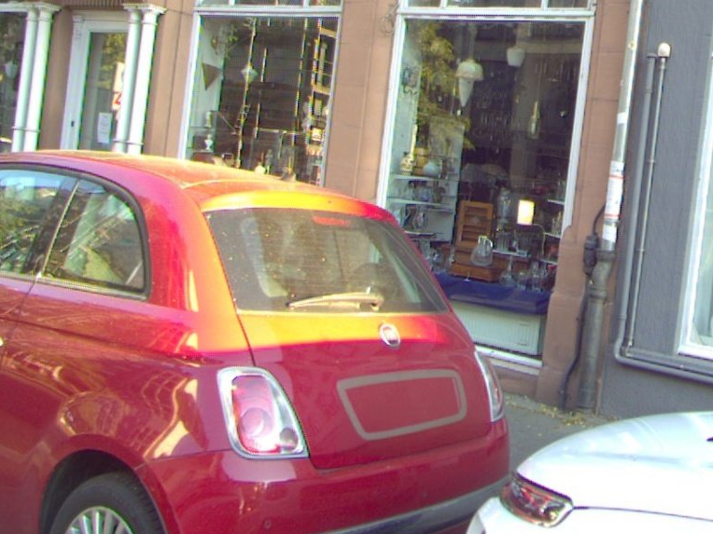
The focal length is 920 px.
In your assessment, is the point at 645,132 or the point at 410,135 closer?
the point at 645,132

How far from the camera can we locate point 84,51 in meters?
10.4

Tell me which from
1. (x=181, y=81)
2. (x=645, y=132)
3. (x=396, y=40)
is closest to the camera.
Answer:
(x=645, y=132)

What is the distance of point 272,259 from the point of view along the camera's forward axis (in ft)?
10.3

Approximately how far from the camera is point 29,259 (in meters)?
3.60

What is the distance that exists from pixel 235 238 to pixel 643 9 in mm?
4127

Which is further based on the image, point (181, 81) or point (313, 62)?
point (313, 62)

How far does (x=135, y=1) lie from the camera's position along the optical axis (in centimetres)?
927

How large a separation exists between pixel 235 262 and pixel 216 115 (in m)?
6.76

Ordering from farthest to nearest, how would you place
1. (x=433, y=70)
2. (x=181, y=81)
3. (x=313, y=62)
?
(x=313, y=62), (x=181, y=81), (x=433, y=70)

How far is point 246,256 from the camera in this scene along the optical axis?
10.0 feet

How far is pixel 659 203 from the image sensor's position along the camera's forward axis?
20.0 ft

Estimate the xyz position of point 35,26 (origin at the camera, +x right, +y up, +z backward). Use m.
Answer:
(-3.23, 2.44, -10.48)

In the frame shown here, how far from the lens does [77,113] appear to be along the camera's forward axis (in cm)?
1049

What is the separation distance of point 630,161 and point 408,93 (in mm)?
2434

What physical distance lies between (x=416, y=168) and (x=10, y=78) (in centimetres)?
608

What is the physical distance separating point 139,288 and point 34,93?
6263mm

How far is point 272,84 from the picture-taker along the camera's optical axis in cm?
1568

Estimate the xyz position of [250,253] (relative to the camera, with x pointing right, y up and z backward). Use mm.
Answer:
(-322, 46, -3134)

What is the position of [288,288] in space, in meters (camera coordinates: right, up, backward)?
(-0.23, -0.07, -3.55)

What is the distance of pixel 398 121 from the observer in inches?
316

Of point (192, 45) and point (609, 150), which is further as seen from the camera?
point (192, 45)

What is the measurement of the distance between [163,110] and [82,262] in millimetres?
6168
